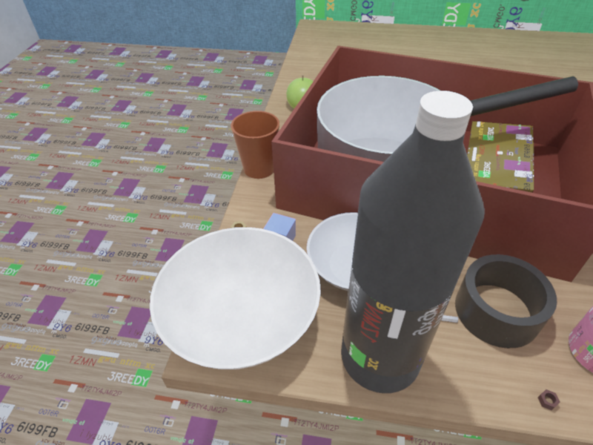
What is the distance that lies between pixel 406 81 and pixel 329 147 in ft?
0.619

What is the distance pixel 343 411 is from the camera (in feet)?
1.499

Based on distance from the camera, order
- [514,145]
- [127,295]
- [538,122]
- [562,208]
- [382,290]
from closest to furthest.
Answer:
[382,290], [562,208], [514,145], [538,122], [127,295]

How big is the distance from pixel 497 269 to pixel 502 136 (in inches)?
10.52

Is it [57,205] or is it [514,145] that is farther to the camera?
[57,205]

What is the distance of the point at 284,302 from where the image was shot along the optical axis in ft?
1.711

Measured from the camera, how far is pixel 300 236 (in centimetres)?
60.8

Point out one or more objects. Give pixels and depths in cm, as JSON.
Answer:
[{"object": "bowl", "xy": [235, 298], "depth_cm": 53.2}, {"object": "box", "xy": [502, 155], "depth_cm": 65.5}, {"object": "cup", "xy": [256, 147], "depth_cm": 64.0}, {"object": "bottle", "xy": [411, 247], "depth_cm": 29.0}]

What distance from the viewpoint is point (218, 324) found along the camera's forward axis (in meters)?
0.507

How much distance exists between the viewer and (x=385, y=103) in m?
0.710

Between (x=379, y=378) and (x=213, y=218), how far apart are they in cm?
151.3

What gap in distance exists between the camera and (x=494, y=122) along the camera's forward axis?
0.746 meters

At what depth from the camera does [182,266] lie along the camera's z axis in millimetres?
519

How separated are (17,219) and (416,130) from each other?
205.3 centimetres

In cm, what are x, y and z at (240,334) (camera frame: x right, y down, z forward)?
(-6.4, 12.7, 49.8)

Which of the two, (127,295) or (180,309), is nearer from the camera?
(180,309)

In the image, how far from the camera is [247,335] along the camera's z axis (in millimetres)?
497

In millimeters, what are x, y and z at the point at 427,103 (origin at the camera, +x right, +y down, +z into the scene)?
(78, -71, 260)
